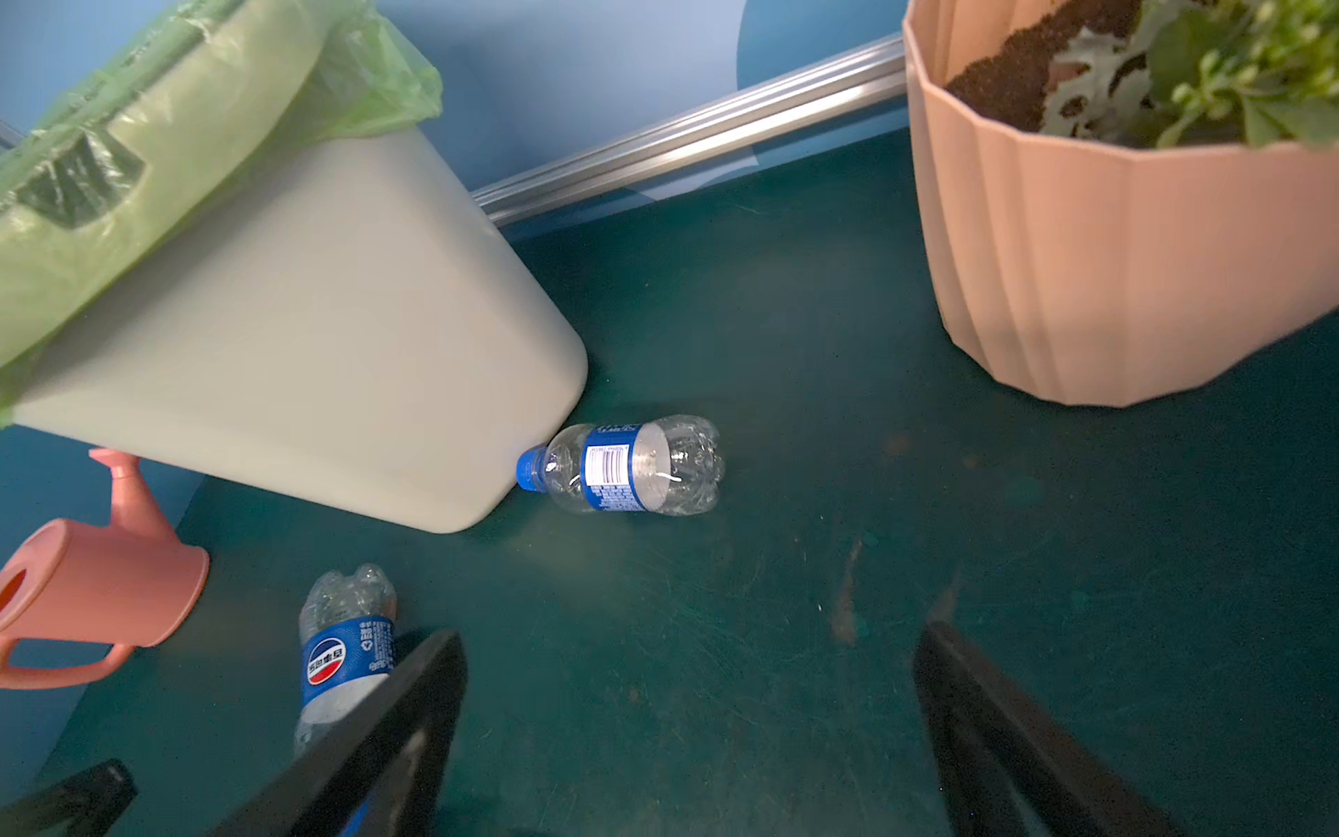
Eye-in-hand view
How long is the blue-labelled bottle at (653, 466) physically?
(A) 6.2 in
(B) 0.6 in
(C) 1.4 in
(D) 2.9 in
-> A
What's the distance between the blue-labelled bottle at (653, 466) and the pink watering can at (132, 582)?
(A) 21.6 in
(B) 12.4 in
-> A
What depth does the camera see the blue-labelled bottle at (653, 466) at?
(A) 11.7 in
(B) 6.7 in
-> A
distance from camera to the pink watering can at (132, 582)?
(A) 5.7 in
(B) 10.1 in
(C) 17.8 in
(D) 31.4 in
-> C
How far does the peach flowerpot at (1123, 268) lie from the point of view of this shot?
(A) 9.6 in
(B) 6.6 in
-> B
